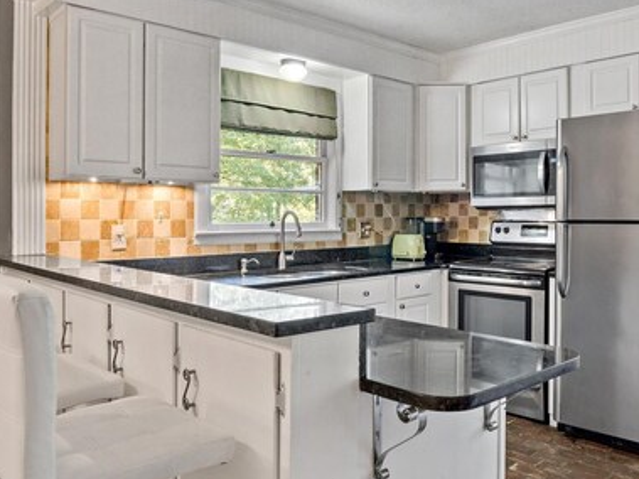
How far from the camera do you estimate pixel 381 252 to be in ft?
15.1

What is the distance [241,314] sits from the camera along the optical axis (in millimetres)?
1325

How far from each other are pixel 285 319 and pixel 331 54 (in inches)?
115

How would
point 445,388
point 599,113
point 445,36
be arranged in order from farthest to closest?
point 445,36, point 599,113, point 445,388

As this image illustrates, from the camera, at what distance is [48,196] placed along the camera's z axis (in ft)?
10.1

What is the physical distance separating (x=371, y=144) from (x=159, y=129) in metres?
1.56

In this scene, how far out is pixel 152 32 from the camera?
3.05 metres

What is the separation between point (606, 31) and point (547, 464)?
254cm

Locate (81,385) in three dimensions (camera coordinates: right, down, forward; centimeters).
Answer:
(-68, 42, 181)

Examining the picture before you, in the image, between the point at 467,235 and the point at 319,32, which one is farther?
the point at 467,235

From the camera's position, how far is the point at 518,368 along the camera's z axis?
4.49ft

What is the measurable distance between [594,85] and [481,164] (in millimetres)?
905

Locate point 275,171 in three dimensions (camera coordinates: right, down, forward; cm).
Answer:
(-28, -45, 405)

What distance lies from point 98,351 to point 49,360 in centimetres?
99

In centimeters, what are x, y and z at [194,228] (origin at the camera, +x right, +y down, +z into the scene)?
(-71, -6, 358)

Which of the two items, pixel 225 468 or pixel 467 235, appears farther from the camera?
pixel 467 235

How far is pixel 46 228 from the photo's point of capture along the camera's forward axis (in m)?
3.07

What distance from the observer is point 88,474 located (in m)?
1.24

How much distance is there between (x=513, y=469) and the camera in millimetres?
2939

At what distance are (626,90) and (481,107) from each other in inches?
40.5

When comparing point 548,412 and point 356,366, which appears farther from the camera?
point 548,412

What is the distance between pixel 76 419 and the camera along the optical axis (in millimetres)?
1524

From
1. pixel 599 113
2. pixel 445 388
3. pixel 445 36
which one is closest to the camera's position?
pixel 445 388
